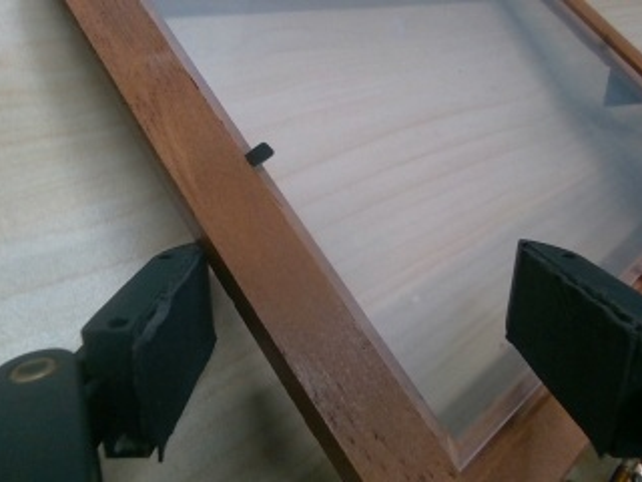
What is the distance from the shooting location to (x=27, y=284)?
0.10 m

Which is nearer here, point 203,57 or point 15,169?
point 15,169

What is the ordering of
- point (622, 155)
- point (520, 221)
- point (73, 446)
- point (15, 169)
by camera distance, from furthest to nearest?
point (622, 155) > point (520, 221) > point (15, 169) > point (73, 446)

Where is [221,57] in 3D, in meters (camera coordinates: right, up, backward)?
(-0.035, 0.064, -0.151)

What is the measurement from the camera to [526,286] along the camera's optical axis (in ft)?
0.29

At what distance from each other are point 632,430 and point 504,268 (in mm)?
112

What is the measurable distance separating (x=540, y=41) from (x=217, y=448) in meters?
0.29

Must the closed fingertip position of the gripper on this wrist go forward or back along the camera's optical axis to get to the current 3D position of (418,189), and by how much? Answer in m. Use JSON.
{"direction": "forward", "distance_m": 0.056}

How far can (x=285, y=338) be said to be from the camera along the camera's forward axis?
8.0 centimetres

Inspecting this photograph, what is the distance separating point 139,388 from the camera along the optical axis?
61mm

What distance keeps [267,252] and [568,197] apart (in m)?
0.19

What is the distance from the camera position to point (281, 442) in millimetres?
111

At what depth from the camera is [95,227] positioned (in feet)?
0.36

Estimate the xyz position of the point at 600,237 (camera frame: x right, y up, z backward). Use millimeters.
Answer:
(137, 1, -213)

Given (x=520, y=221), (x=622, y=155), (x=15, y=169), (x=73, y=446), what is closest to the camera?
(x=73, y=446)

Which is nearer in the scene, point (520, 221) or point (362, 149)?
point (362, 149)

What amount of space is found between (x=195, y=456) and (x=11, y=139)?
9.2 centimetres

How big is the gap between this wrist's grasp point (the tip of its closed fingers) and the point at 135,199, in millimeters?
62

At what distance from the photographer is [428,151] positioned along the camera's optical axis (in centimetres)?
18.0

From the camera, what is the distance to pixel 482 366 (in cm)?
14.9

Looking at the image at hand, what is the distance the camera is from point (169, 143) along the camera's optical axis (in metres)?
0.09

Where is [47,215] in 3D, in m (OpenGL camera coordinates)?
(-0.068, 0.006, -0.107)

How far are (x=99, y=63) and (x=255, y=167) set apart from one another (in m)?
0.04

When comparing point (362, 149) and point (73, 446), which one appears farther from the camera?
point (362, 149)

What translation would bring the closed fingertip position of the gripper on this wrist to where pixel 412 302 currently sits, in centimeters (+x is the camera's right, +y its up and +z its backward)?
(2.2, -1.3, -3.4)

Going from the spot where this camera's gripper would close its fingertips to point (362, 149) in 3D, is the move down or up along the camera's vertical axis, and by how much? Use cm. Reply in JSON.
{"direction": "up", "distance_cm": 4.2}

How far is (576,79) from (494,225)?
0.16 metres
